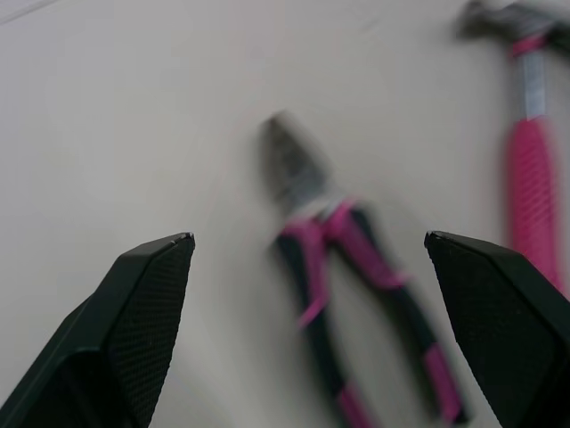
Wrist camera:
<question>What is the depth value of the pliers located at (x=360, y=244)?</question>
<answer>14.7 cm</answer>
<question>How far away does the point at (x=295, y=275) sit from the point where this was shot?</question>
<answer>14.0 cm</answer>
